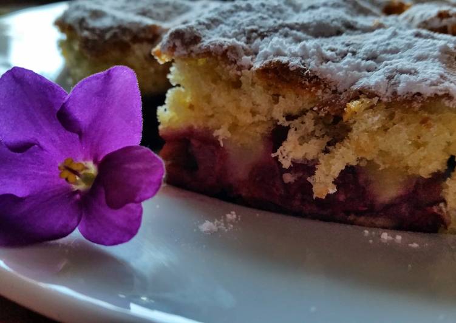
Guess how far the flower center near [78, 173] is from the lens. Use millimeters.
126 mm.

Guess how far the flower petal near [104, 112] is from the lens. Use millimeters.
127 mm.

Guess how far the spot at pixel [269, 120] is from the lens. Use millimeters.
143 mm.

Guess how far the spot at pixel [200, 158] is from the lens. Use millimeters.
151 mm.

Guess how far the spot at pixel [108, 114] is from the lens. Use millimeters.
127 mm.

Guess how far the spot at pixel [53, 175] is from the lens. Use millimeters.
126 mm.

